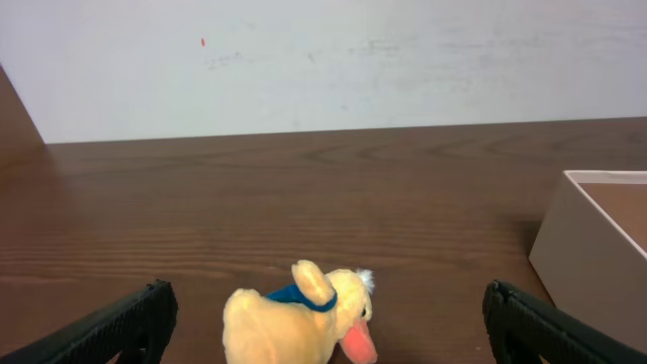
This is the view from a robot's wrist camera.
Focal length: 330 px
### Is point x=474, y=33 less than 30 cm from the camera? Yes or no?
no

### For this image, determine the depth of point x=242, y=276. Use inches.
12.8 in

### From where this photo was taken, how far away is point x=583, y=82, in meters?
0.564 m

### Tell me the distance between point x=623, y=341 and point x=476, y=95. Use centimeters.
46.2 cm

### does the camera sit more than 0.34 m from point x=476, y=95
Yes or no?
yes

